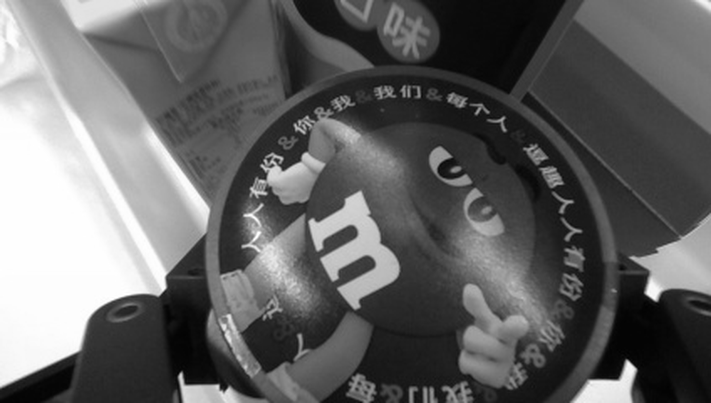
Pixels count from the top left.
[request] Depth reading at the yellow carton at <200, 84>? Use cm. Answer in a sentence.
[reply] The camera sees the yellow carton at <200, 84> at a depth of 9.8 cm.
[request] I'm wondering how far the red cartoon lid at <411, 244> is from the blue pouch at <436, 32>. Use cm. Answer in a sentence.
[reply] The blue pouch at <436, 32> and the red cartoon lid at <411, 244> sit about 5.1 cm from each other.
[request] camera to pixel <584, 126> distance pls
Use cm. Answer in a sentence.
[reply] In this image, the depth of pixel <584, 126> is roughly 13.4 cm.
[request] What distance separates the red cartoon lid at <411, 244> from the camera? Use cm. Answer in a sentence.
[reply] Measured from the camera, the red cartoon lid at <411, 244> is 5.0 cm away.
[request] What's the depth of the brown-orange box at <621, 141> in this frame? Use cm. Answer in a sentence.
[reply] The distance between the lens and the brown-orange box at <621, 141> is 13.4 cm.
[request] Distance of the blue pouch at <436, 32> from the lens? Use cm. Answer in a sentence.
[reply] The distance from the camera to the blue pouch at <436, 32> is 7.7 cm.
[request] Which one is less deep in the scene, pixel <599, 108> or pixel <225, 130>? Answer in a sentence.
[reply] Of the two, pixel <599, 108> and pixel <225, 130>, the one nearest the camera is pixel <225, 130>.
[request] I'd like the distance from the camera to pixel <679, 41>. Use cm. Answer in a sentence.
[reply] By my estimate, pixel <679, 41> is 14.0 cm from the camera.
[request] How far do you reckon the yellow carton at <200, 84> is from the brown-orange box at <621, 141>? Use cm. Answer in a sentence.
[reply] As the crow flies, the yellow carton at <200, 84> to the brown-orange box at <621, 141> is 14.5 cm.
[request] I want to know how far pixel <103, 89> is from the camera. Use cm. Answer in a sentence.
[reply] Along the camera's viewing axis, pixel <103, 89> is 15.7 cm out.
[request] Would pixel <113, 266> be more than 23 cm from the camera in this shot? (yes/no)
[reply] no
